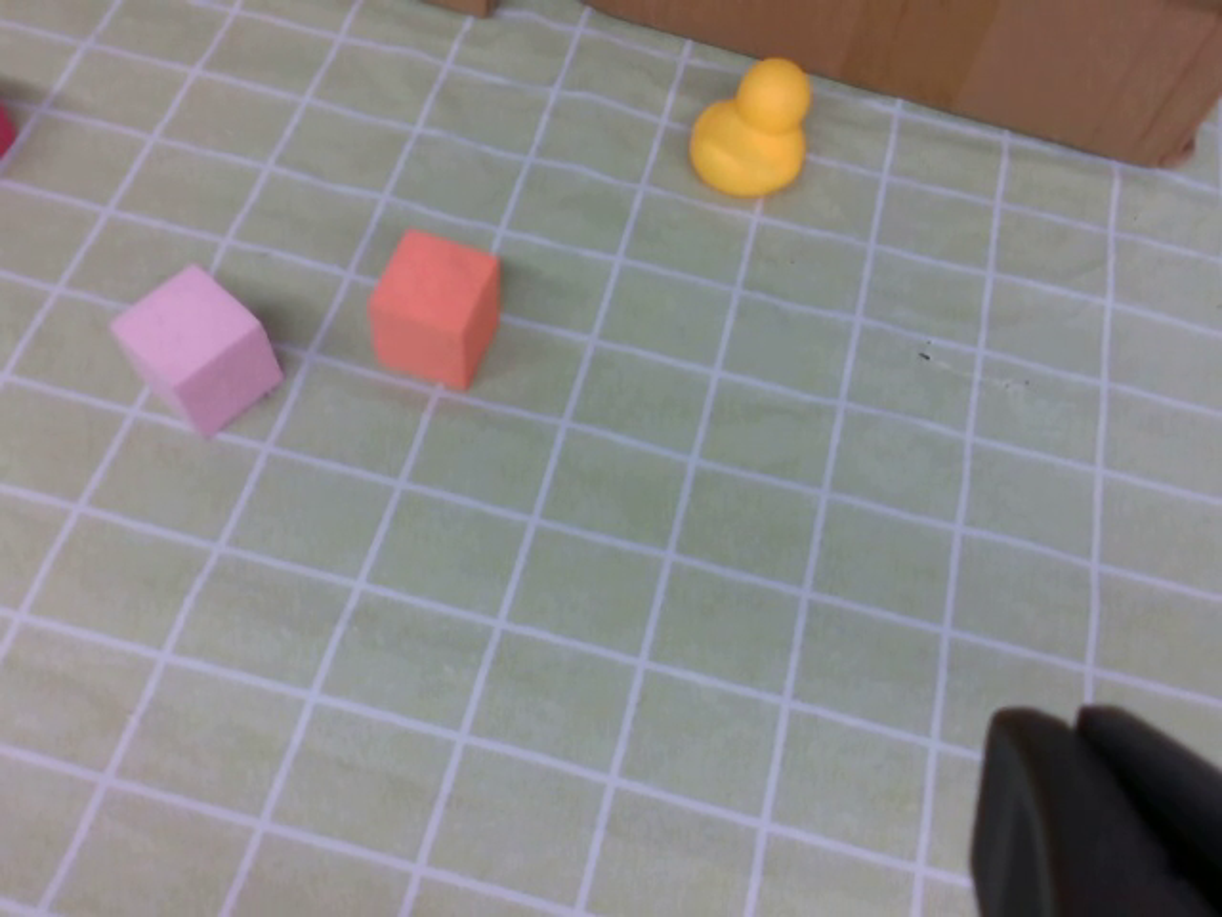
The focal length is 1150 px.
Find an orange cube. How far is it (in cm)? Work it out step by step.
Position in the image: (434, 304)
Endpoints: (413, 372), (456, 244)
Span in the image = √((456 − 413)² + (372 − 244)²) = 135 px
True span ≈ 4.8 cm
Depth = focal length × true span / span in the image = 1150 × 4.8 / 135 = 40.9 cm
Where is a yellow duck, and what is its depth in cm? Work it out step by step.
Position in the image: (749, 142)
Endpoints: (709, 184), (808, 89)
Span in the image = √((808 − 709)² + (184 − 89)²) = 137 px
True span ≈ 5.2 cm
Depth = focal length × true span / span in the image = 1150 × 5.2 / 137 = 43.6 cm
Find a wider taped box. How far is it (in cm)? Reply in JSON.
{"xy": [1110, 77], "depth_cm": 47.0}
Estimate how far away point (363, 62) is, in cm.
49.6
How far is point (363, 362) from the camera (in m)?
0.422
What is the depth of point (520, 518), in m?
0.397
